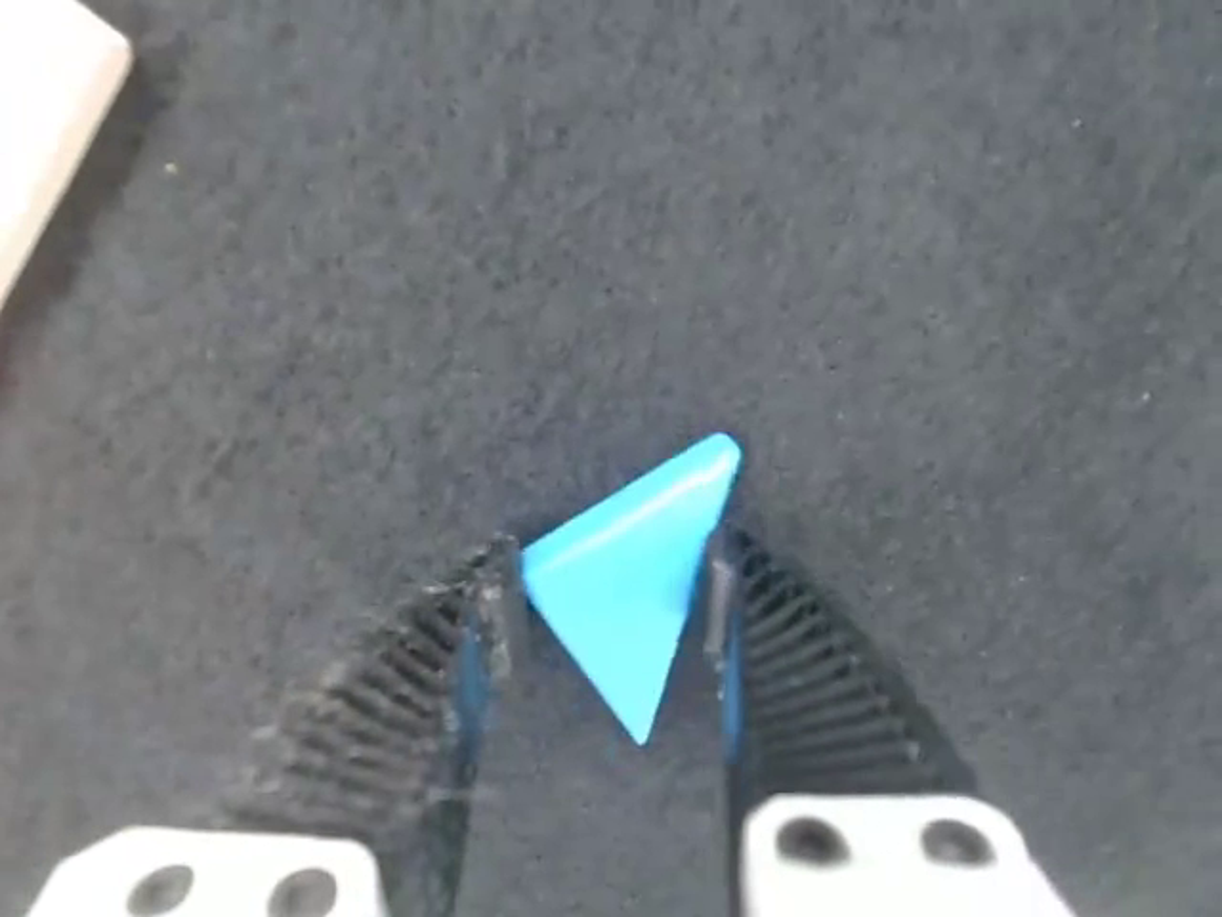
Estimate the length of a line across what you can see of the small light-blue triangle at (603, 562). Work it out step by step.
Actual size ≈ 2.3 cm
Edge pixels: (538, 541), (692, 592)
Size in pixels = √((692 - 538)² + (592 - 541)²) = 162 px
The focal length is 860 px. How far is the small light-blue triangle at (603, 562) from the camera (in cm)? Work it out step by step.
Distance from the camera = focal length · actual size / size in pixels = 860 · 2.3 / 162 = 12.2 cm
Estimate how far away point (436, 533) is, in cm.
12.1
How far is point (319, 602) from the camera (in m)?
0.122
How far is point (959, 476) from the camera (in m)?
0.129
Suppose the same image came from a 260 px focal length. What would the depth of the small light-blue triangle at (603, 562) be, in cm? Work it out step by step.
Distance from the camera = focal length · actual size / size in pixels = 260 · 2.3 / 162 = 3.7 cm
